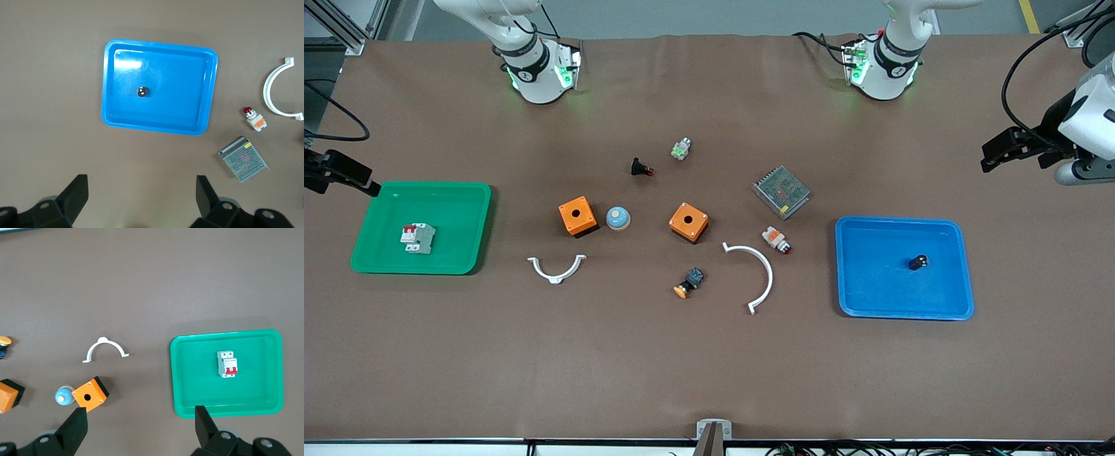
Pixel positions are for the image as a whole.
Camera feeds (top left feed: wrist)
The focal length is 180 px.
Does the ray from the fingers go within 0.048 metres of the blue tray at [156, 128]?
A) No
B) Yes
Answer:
B)
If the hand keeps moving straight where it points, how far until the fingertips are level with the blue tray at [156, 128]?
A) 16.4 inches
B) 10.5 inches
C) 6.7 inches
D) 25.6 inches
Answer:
A)
